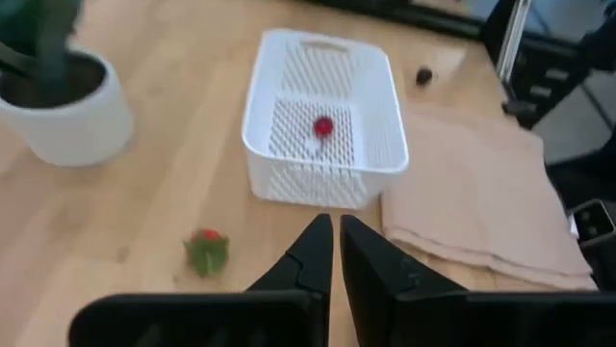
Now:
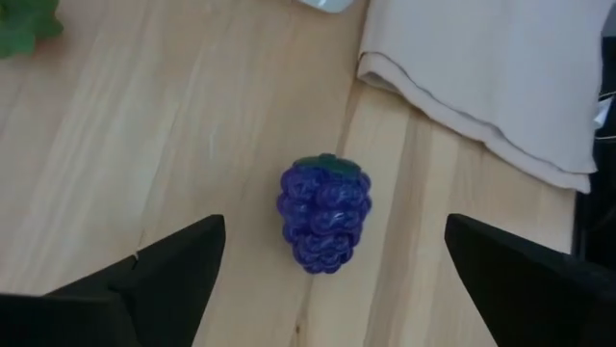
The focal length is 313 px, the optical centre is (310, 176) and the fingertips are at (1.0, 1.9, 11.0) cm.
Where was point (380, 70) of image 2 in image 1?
[399, 236]
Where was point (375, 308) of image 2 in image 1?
out of view
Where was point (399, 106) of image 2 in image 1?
[420, 255]
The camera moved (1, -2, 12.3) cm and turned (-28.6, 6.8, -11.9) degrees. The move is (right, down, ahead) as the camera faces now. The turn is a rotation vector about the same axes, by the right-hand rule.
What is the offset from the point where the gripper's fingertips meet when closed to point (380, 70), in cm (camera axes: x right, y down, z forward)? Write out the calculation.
In image 1: (399, 236)
Lens distortion: small
Without the rotation = (399, 236) rotated by (28.6, -6.8, 11.9) degrees = (363, 91)
Shift in y = 91 - 70 = 21 px
Pixels from centre = 91 - 176 = -85 px
Depth = (focal length * move down - pixels from centre * move ahead) / shift = (313 * (-2) - (-85) * 12.3) / 21 = (-626 - (-1045.5)) / 21 = 419.5 / 21 = 20.0 cm
Right of the camera = (x - centre x) * depth / focal length = (380 - 310) * 20.0 / 313 = 4.5 cm
Down from the camera = (y - centre y) * depth / focal length = (70 - 176) * 20.0 / 313 = -6.8 cm
Offset = (right, down, depth) - fingertips = (4.5, -6.8, 20.0) - (1.0, 1.9, 11.0) = (3.5, -8.7, 9.0) cm
Is that point where the fingertips would close? no
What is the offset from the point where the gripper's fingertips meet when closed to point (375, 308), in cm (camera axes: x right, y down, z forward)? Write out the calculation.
In image 1: out of view, so can't triangulate
Depth ~ 19.7 cm
Right of the camera = (x - centre x) * depth / focal length = (375 - 310) * 19.7 / 313 = 4.1 cm
Down from the camera = (y - centre y) * depth / focal length = (308 - 176) * 19.7 / 313 = 8.3 cm
Offset = (right, down, depth) - fingertips = (4.1, 8.3, 19.7) - (1.0, 1.9, 11.0) = (3.1, 6.4, 8.7) cm
Is that point where the fingertips would close? no
